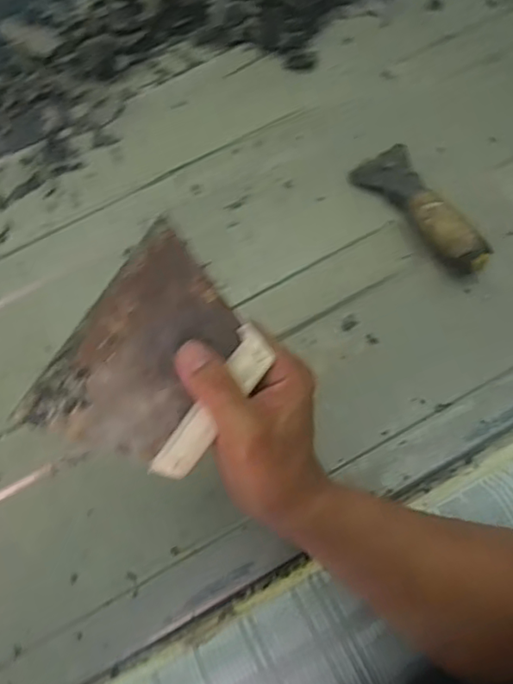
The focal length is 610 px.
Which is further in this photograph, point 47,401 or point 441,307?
point 441,307

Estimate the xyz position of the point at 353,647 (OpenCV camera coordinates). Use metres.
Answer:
(0.067, 0.211, 0.425)

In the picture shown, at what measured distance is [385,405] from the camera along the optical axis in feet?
1.586

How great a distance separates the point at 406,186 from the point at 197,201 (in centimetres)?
18.8

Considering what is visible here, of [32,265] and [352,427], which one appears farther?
[32,265]

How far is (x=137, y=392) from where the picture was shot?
354 mm

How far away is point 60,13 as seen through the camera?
660 millimetres

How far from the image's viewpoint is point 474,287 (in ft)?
1.701

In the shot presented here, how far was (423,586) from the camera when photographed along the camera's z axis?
1.217ft

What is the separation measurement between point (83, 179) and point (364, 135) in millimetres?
272

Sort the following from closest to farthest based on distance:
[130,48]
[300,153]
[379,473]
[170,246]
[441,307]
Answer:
1. [170,246]
2. [379,473]
3. [441,307]
4. [300,153]
5. [130,48]

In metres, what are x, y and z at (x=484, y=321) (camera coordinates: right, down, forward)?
(0.189, -0.017, 0.507)

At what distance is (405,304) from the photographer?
0.513m

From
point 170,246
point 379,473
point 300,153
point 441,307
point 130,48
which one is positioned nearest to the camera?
point 170,246

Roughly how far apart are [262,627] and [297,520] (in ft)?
0.384

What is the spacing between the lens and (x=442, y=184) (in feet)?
1.816

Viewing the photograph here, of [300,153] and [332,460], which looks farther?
[300,153]

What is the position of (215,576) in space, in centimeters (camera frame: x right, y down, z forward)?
(-3.0, 17.1, 44.9)

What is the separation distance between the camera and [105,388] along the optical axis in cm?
35.2

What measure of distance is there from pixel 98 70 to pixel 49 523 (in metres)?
0.444

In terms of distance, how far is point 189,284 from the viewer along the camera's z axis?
346 millimetres

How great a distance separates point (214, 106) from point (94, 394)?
1.201ft

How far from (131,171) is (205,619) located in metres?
0.398
